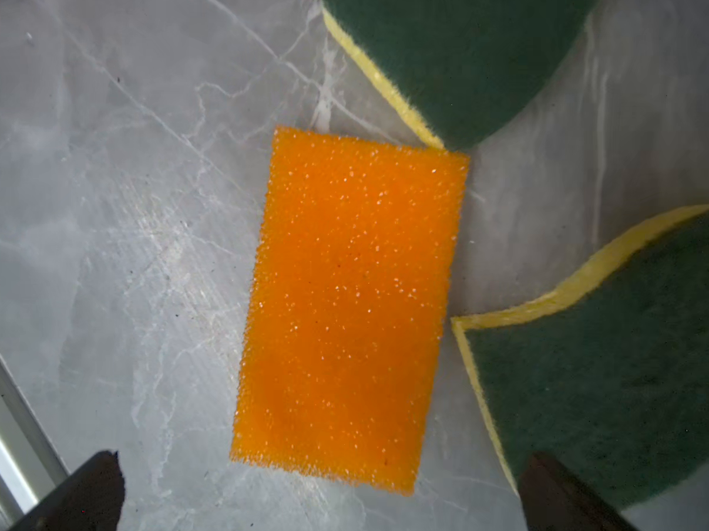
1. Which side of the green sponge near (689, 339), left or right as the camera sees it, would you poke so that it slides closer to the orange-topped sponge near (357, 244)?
Right.
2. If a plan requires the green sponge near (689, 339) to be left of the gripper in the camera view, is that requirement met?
No.
